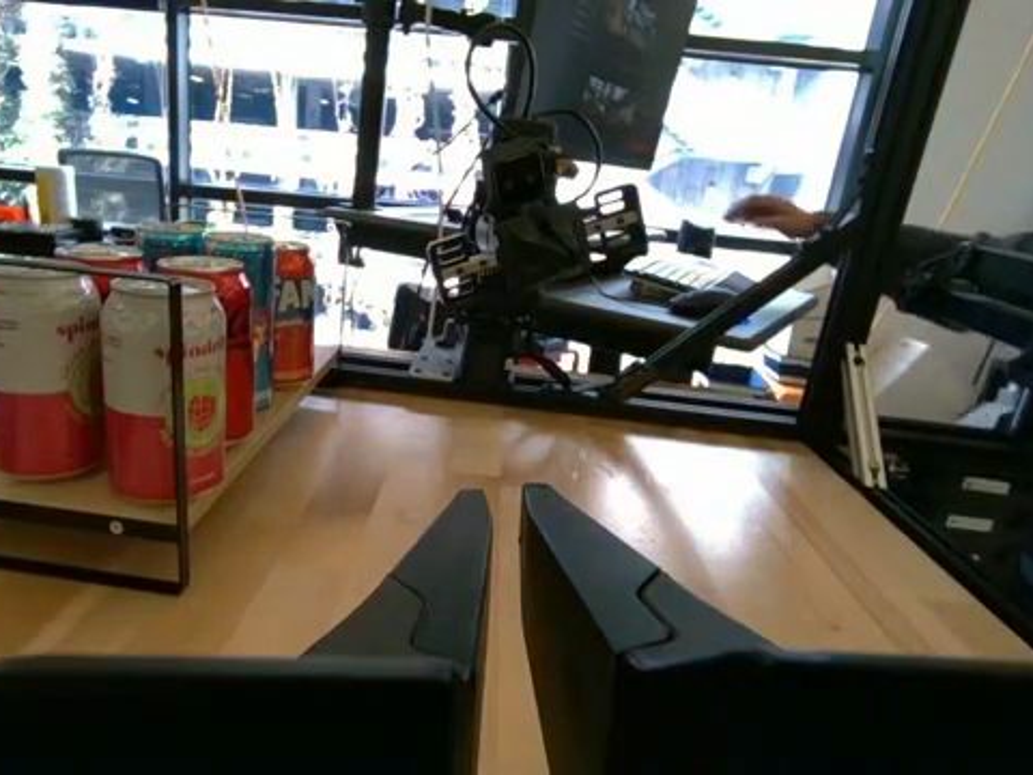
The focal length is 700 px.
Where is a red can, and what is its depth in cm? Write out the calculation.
Location: (295, 270)
Endpoints: (293, 384), (296, 244)
Size in the image = √((296 - 293)² + (384 - 244)²) = 140 px
True size ≈ 12.0 cm
Distance = focal length × true size / size in the image = 700 × 12.0 / 140 = 60.0 cm
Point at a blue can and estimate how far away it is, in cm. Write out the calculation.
Location: (166, 237)
Endpoints: (140, 246), (203, 246)
Size in the image = 203 - 140 = 63 px
True size ≈ 4.0 cm
Distance = focal length × true size / size in the image = 700 × 4.0 / 63 = 44.4 cm
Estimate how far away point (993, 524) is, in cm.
72.9
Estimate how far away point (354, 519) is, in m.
0.493
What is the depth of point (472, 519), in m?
0.090
